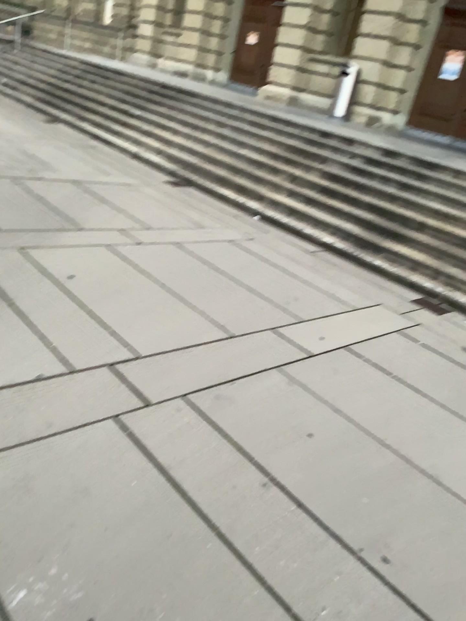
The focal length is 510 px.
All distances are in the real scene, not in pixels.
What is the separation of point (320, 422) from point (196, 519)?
3.38 feet

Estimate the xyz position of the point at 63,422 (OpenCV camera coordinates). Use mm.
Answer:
(-750, 525, 2281)

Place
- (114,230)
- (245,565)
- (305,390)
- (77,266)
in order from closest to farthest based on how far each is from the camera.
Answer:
(245,565), (305,390), (77,266), (114,230)

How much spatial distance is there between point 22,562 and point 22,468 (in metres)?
0.43

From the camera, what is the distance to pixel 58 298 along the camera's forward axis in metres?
3.41

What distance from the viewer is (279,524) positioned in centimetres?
203

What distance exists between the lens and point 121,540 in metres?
1.78

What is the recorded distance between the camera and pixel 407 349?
3955mm

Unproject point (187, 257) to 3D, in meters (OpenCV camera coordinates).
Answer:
(-0.42, -0.43, 4.75)

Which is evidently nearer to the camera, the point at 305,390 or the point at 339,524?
the point at 339,524

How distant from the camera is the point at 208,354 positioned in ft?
10.4

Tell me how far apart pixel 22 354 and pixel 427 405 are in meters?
2.40

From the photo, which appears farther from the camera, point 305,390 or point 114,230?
point 114,230

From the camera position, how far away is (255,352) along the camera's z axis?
334 cm

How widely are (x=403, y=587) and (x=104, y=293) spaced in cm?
259

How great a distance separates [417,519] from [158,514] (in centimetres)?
113

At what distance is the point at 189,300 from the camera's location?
12.7ft

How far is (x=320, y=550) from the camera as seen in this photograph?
1.95 m

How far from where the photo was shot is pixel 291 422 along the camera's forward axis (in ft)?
8.84

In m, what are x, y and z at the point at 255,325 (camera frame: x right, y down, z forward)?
(0.16, 0.15, 3.74)

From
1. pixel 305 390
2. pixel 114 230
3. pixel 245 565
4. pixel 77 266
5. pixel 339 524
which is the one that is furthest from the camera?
pixel 114 230

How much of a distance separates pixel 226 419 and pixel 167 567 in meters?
0.92
